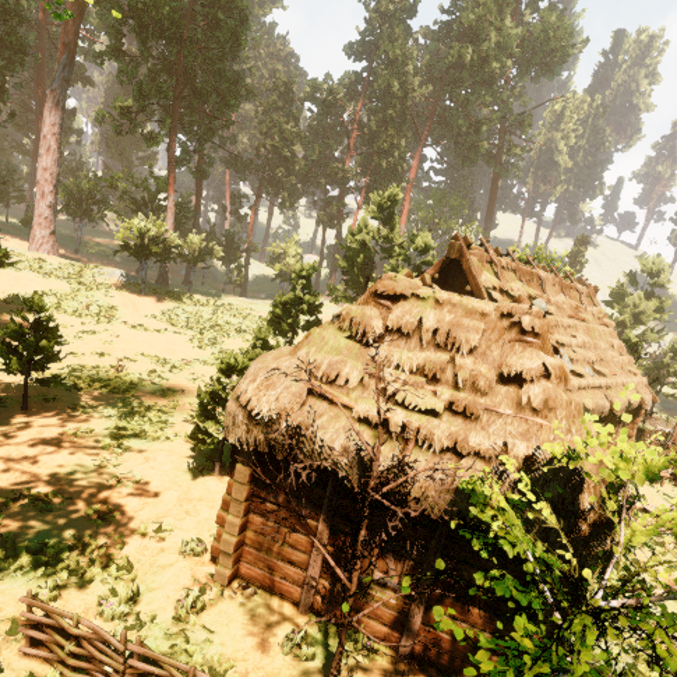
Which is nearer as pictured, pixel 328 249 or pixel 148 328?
pixel 148 328

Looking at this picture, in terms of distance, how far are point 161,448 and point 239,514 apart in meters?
6.40

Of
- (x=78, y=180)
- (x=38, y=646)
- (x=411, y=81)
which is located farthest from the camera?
(x=411, y=81)

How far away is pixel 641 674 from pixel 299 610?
6.78 meters

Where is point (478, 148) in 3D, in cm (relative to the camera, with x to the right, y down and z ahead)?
(1666, -2226, 5386)

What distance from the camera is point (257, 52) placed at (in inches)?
2651

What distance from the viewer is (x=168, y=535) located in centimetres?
988

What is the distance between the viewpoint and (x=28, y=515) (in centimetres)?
985

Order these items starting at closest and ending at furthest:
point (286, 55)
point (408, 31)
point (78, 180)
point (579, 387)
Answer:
point (579, 387)
point (78, 180)
point (408, 31)
point (286, 55)

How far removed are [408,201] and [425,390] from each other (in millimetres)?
51102

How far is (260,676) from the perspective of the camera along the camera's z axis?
271 inches

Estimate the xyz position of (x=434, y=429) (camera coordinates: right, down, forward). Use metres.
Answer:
(1.55, 1.47, 7.00)

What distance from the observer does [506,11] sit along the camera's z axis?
5252cm

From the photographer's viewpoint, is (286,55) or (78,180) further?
(286,55)

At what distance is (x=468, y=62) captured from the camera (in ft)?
157

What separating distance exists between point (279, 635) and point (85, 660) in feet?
10.0

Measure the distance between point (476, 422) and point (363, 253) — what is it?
85.9ft

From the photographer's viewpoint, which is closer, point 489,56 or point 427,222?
point 489,56

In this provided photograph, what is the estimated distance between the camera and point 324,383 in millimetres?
7907

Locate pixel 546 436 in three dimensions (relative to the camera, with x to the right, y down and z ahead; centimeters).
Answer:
(332, 157, 690)

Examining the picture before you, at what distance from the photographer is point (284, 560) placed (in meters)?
8.48

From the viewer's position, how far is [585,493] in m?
6.17

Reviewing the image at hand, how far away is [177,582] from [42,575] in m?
2.48
